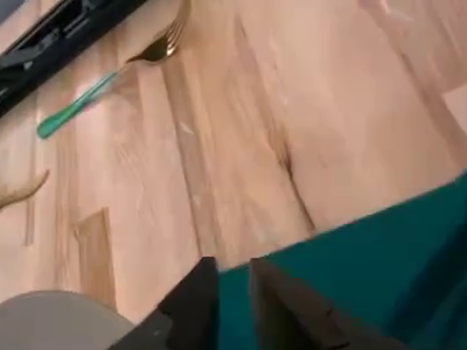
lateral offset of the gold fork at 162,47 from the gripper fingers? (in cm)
4.2 centimetres left.
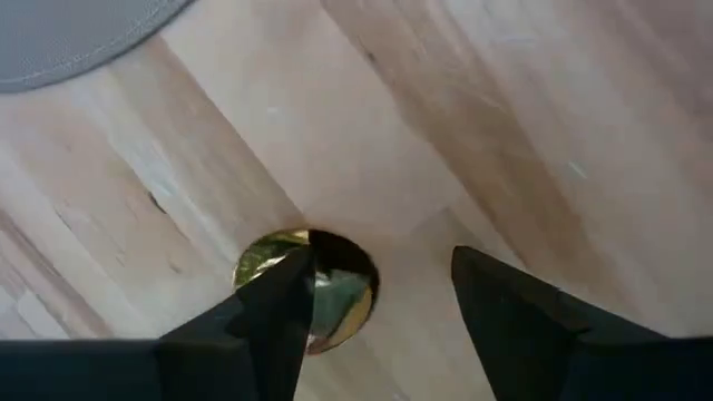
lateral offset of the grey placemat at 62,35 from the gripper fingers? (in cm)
11.7 centimetres left.
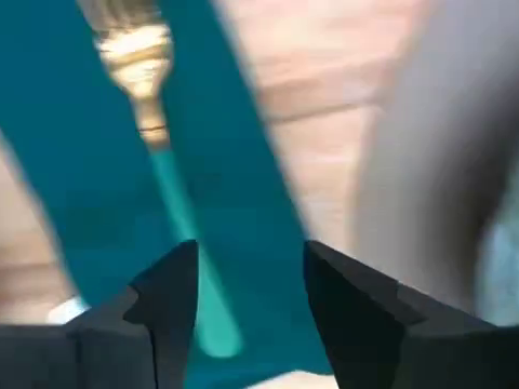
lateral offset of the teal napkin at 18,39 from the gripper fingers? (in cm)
10.6 centimetres left.
